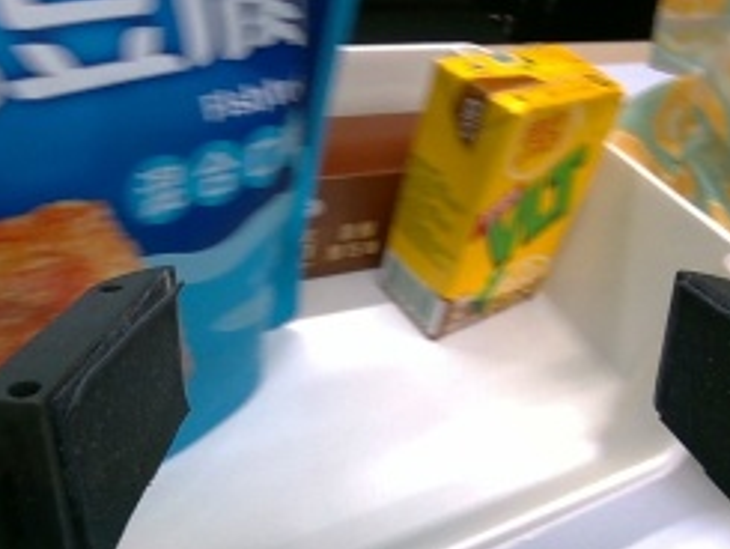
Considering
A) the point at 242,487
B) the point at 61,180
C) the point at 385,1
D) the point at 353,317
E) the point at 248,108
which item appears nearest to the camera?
the point at 61,180

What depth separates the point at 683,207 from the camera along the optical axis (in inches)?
9.24

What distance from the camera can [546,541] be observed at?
0.21 metres

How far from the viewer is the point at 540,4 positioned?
129.7 centimetres

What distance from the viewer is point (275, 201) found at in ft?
0.63

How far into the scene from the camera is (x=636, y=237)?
25.4 cm

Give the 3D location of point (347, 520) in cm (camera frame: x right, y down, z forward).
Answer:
(-0.6, 8.0, 20.7)

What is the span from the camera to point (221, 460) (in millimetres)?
217

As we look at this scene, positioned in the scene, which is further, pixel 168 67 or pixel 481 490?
pixel 481 490

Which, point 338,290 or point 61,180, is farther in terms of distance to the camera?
point 338,290

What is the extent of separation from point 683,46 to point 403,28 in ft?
3.12

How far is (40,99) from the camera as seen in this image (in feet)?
0.44

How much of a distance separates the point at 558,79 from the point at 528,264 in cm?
8.0

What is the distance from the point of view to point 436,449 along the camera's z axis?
0.23 meters

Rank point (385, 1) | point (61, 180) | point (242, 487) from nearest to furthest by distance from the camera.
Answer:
point (61, 180) < point (242, 487) < point (385, 1)

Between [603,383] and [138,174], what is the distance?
0.667ft

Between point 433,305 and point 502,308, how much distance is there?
40 mm

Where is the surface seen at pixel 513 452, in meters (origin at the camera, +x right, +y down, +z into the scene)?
(0.055, 0.066, 0.236)

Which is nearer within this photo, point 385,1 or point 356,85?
point 356,85

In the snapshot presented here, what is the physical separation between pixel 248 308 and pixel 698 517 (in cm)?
17.6

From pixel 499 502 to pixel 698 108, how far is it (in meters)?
0.19

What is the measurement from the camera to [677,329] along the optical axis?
92 millimetres

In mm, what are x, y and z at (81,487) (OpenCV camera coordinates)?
(-31, 24, 71)
